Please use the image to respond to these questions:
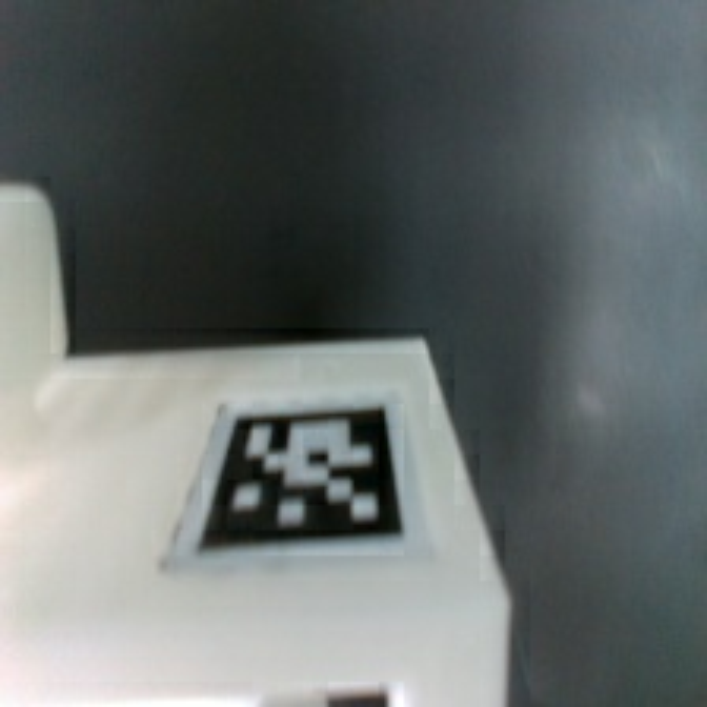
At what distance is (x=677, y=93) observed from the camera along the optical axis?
0.10m

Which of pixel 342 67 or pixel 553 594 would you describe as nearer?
pixel 342 67

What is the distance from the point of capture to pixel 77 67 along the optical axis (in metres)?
0.09

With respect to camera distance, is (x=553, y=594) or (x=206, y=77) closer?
(x=206, y=77)

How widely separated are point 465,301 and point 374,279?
0.02 m

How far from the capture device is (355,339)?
0.344 ft

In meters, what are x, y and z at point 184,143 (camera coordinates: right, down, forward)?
(-0.033, -0.022, 0.096)

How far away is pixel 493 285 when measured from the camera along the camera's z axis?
0.10m

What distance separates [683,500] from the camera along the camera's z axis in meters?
0.12

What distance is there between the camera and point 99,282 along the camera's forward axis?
99mm

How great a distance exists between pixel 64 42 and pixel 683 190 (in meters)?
0.12

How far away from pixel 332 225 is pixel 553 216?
0.150 ft

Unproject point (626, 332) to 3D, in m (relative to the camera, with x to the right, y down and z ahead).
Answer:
(0.058, -0.002, 0.108)

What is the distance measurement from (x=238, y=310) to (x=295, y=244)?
0.01 metres

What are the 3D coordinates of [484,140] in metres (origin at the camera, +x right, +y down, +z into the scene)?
(0.025, -0.023, 0.100)

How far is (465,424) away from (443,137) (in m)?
0.04

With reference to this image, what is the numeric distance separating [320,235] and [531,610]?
0.231 ft

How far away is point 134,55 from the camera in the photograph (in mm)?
93

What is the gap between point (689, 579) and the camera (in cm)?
12.0

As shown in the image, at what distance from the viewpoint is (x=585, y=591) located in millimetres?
118
